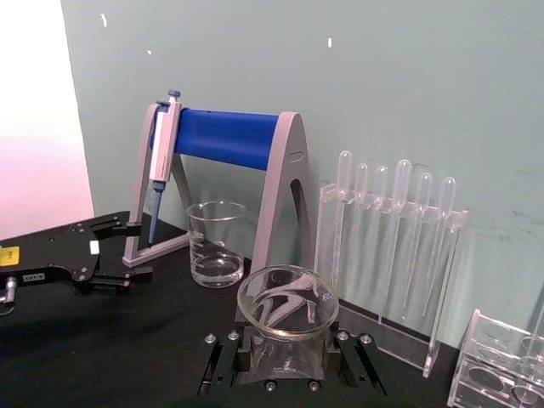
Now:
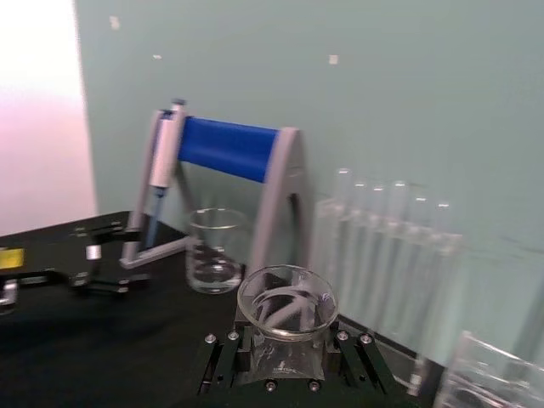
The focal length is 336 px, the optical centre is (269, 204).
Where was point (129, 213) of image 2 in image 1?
[128, 213]
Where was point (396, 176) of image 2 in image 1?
[398, 155]
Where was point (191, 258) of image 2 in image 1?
[193, 253]
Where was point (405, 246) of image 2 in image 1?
[411, 227]
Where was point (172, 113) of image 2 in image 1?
[169, 105]
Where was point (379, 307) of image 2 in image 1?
[387, 291]
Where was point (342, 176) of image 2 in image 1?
[344, 159]
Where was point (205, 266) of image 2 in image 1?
[207, 260]
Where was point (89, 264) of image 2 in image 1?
[91, 259]
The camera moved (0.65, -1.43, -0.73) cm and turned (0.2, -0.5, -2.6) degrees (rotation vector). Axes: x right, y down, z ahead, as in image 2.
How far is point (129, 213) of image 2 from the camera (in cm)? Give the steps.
Match in image 1: (128, 213)
Lens distortion: small
Without the rotation = (128, 213) rotated by (-0.2, 0.5, 2.6) degrees = (131, 208)
Disparity in y = 208 - 213 = -5 px, too small to triangulate
Depth by eye ~ 83.8 cm
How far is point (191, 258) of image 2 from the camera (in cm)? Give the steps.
Match in image 1: (193, 253)
Lens distortion: small
Without the rotation = (193, 253) rotated by (-0.2, 0.5, 2.6) degrees = (194, 251)
Disparity in y = 251 - 258 = -7 px, too small to triangulate
Depth by eye ~ 52.8 cm
